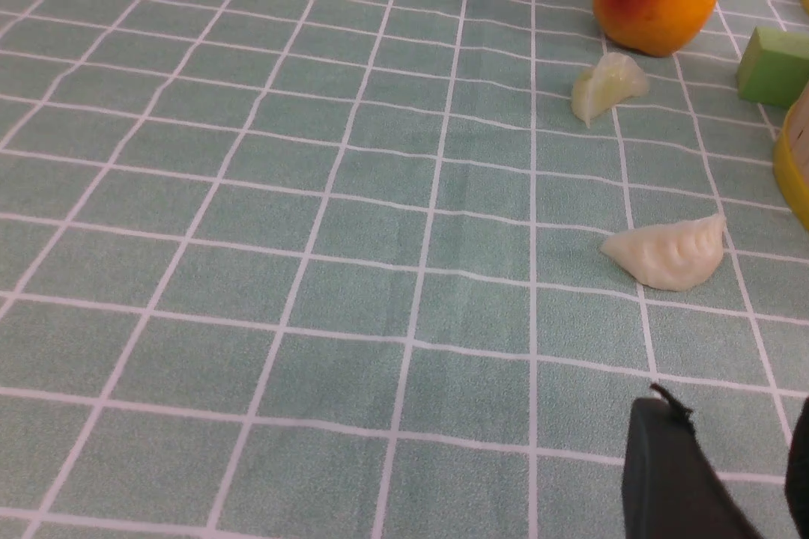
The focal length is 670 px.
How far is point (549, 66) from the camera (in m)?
0.41
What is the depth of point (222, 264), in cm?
26.5
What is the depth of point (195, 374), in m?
0.23
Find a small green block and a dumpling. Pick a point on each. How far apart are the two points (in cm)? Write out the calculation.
Small green block: pixel (778, 62), depth ~ 40.1 cm
Dumpling: pixel (668, 253), depth ~ 29.2 cm
Difference across the image ~ 15.1 cm
Depth difference = 40.1 - 29.2 = 10.9 cm
Distance = sqrt(difference across the image**2 + depth difference**2) = sqrt(15.1**2 + 10.9**2) = 18.6 cm
